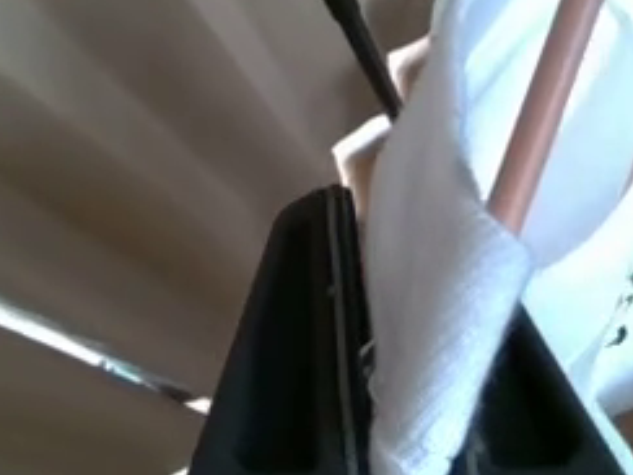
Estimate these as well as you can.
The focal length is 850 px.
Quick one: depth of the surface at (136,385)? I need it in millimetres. Roughly 1256 mm from the viewpoint.
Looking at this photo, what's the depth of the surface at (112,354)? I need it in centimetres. 119.3 cm, roughly.
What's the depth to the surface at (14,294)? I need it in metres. Depth: 0.997 m.
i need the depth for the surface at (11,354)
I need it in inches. Looks like 40.2 in.
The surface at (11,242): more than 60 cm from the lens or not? yes
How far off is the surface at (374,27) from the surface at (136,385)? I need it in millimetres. Estimated: 728 mm.
